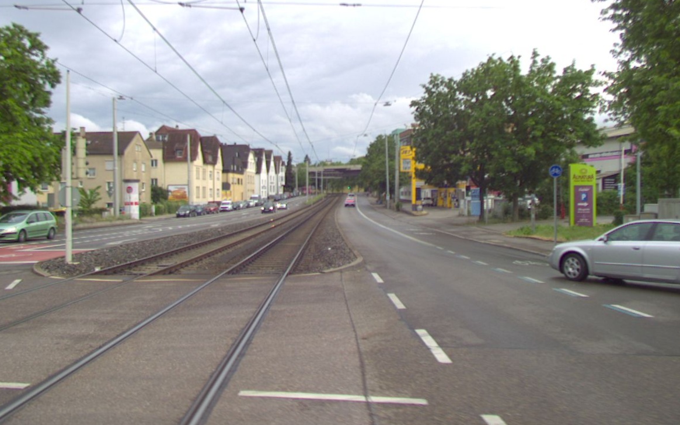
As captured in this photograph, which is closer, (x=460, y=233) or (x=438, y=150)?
(x=460, y=233)

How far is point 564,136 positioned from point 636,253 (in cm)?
3180

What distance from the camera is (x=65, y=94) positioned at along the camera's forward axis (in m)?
15.3

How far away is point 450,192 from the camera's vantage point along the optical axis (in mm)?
79184

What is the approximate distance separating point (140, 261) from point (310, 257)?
16.9 feet

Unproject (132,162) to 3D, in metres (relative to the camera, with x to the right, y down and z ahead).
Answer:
(-28.17, -6.65, 77.52)

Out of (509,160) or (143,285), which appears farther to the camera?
(509,160)

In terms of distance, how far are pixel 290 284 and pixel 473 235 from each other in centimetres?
2320

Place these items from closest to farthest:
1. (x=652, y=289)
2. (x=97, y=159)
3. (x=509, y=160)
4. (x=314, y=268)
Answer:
(x=652, y=289) < (x=314, y=268) < (x=509, y=160) < (x=97, y=159)

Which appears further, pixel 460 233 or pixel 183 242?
pixel 460 233

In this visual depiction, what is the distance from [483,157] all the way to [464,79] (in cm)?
625

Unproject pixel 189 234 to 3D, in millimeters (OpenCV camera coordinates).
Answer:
(-7627, 1086, 29186)

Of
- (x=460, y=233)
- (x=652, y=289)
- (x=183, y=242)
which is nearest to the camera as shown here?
(x=652, y=289)

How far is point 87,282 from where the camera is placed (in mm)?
10729

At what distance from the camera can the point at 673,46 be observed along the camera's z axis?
15.4 m

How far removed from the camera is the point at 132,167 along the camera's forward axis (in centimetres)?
7764

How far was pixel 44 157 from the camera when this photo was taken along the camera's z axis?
40457mm

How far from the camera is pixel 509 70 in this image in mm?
38741

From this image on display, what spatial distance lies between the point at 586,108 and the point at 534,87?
13.6 ft

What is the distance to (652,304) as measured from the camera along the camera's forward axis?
9327mm

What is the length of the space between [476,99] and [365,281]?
3390 cm

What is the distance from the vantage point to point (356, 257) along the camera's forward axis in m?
14.5

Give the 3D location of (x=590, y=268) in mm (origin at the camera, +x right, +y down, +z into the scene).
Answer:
(5288, 1155, 12692)
